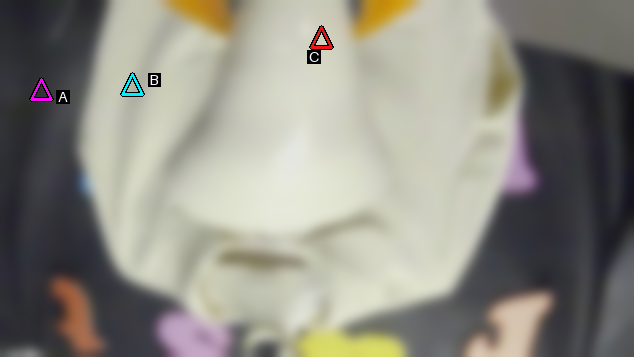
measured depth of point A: 0.651m
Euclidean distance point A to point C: 0.934m
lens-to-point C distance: 0.102m
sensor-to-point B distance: 0.288m
